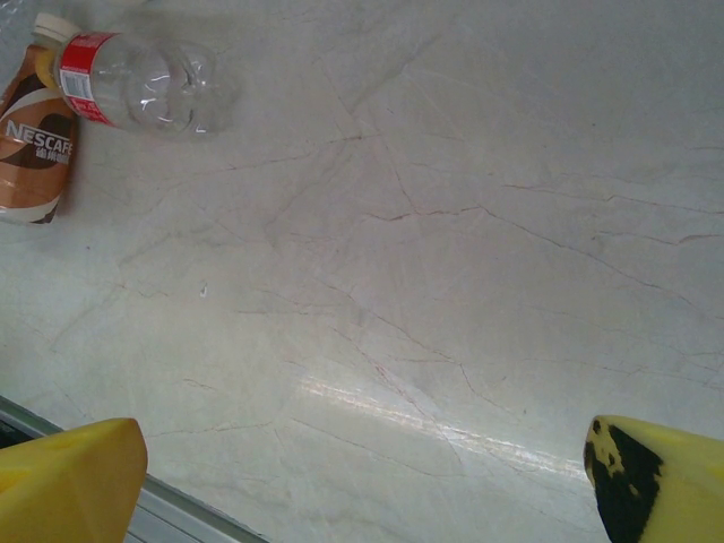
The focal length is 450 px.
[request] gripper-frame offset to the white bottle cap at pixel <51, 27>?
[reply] 24.3 cm to the left, 9.2 cm up, 32.7 cm forward
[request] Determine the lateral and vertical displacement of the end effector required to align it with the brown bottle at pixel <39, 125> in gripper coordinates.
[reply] 24.6 cm to the left, 2.5 cm up
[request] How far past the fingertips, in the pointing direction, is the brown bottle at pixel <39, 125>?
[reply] 28.4 cm
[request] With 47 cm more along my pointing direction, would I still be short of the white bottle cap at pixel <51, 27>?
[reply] no
